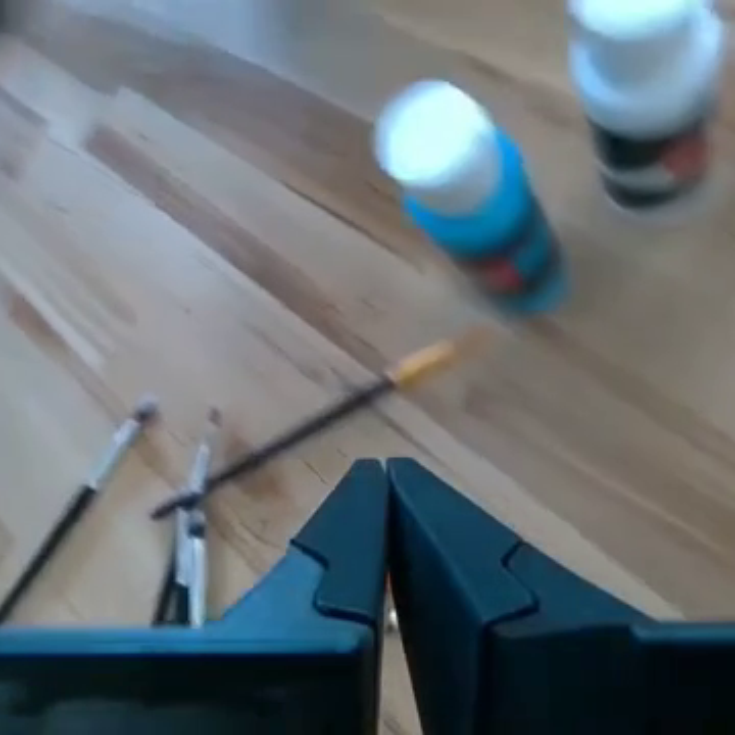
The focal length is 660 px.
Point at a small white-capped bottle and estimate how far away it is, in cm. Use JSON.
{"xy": [648, 41], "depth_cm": 14.8}
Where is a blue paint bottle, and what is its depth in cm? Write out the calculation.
Location: (452, 160)
Edge pixels: (433, 238), (521, 162)
Size in the image = sqrt((521 - 433)^2 + (238 - 162)^2) = 116 px
Actual size ≈ 3.0 cm
Distance = focal length * actual size / size in the image = 660 * 3.0 / 116 = 17.1 cm
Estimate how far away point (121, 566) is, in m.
0.304
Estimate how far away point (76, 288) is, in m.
0.361
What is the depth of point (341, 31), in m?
0.312
